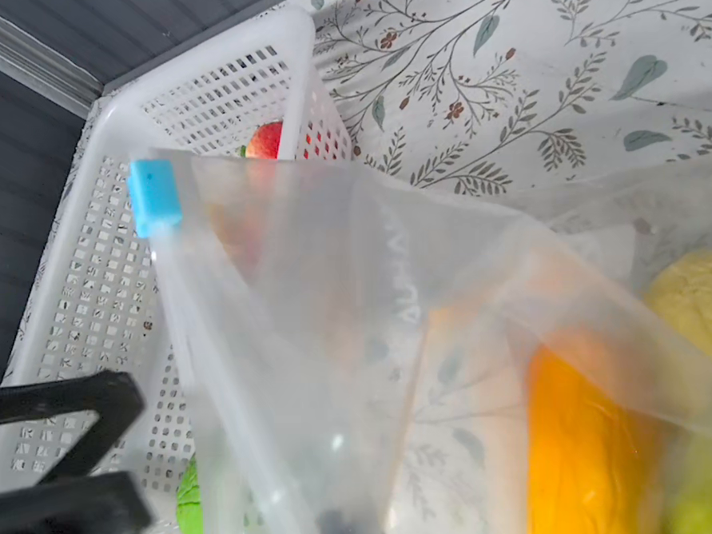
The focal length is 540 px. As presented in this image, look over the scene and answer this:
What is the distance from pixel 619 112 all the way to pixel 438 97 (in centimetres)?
12.9

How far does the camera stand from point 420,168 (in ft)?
1.253

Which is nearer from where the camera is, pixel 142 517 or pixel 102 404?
pixel 142 517

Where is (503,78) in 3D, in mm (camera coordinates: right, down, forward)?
(100, -121, 362)

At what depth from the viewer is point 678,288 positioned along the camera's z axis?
0.230 m

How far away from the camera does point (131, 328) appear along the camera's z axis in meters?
0.478

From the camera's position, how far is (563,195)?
31.2 centimetres

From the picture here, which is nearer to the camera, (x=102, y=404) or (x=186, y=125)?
(x=102, y=404)

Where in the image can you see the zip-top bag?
(359,310)

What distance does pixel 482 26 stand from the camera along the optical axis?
1.272 feet

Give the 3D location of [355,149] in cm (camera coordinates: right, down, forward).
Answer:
(-0.1, -8.8, 42.7)

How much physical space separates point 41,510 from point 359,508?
69 millimetres

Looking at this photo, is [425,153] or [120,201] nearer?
[425,153]

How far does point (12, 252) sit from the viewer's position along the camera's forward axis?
73.5 cm

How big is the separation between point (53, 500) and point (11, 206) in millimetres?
759

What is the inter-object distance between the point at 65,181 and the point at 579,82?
74.3 centimetres

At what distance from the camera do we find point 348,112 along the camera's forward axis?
0.446 m

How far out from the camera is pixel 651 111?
0.296 metres
